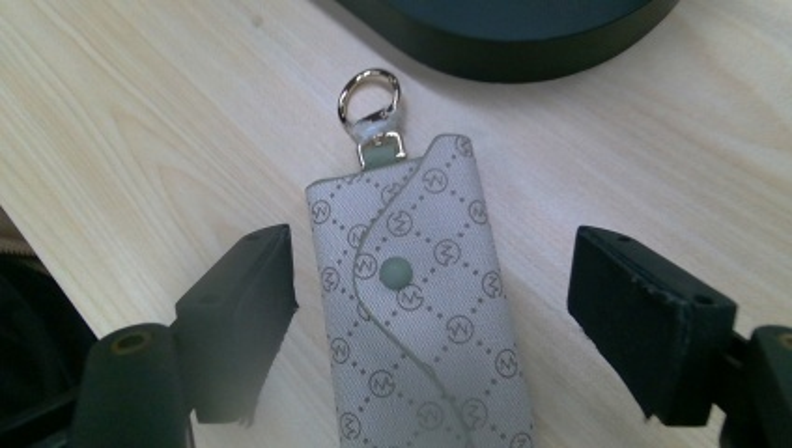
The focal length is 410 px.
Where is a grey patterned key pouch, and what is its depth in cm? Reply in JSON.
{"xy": [426, 368], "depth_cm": 12.6}
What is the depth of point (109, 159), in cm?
19.2
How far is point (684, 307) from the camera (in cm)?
6.4
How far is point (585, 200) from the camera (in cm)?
15.1
